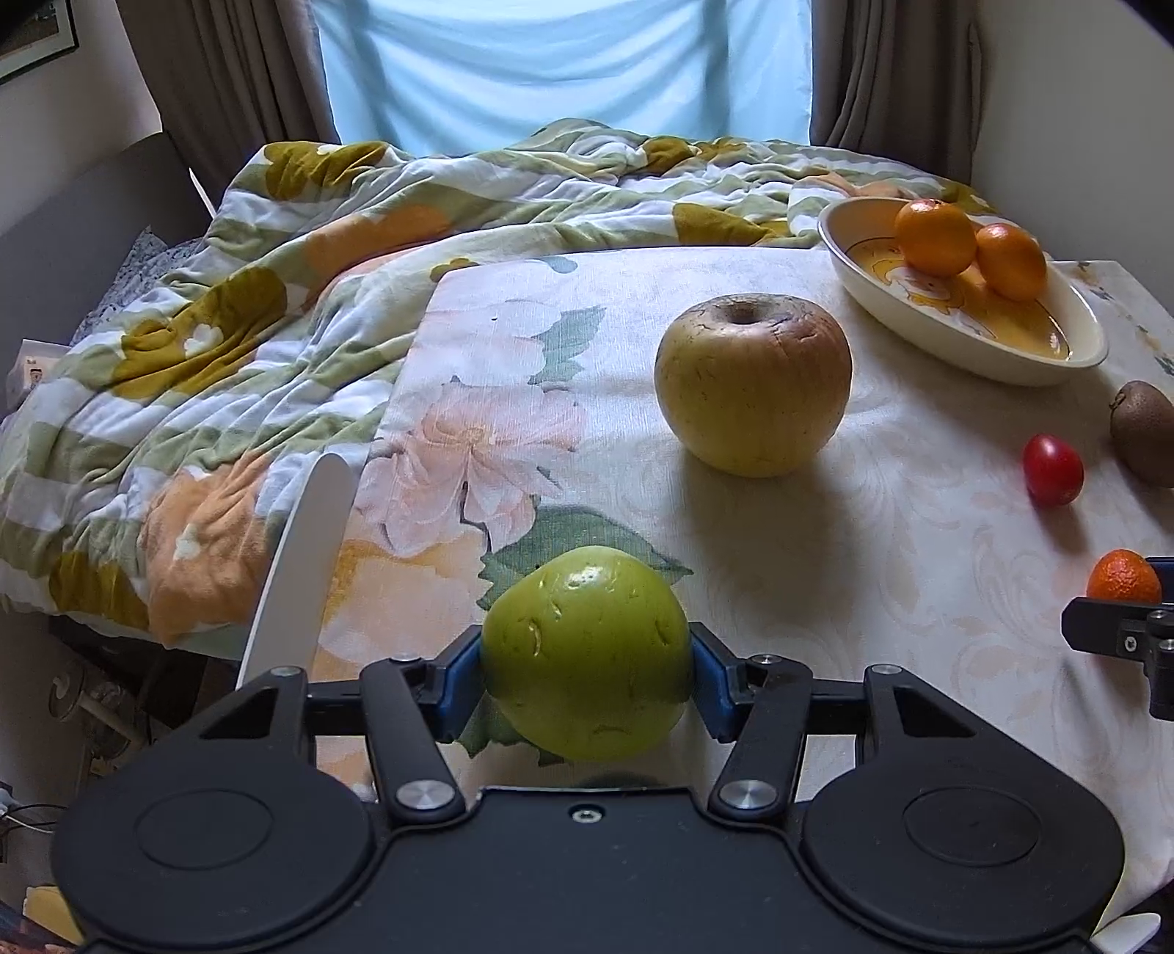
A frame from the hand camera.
width across the green apple seen at [585, 647] (mm) = 48
